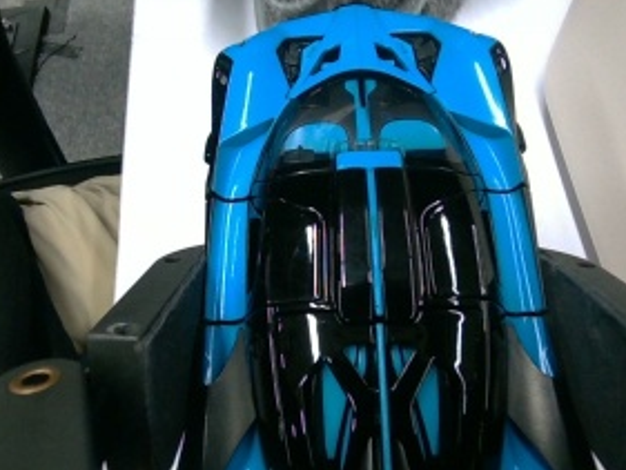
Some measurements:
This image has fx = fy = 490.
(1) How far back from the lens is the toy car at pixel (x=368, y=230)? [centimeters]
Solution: About 8.0 cm from the camera.
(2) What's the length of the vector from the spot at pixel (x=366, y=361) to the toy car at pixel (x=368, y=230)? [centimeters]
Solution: Roughly 2.1 cm in a straight line.
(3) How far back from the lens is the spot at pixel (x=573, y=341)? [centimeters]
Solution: It's 7.7 cm away.
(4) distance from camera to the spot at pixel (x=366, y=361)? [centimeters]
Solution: 7.4 cm.
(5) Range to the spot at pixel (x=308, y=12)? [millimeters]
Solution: Maybe 208 mm.
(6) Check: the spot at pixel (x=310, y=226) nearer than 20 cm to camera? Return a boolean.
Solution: True
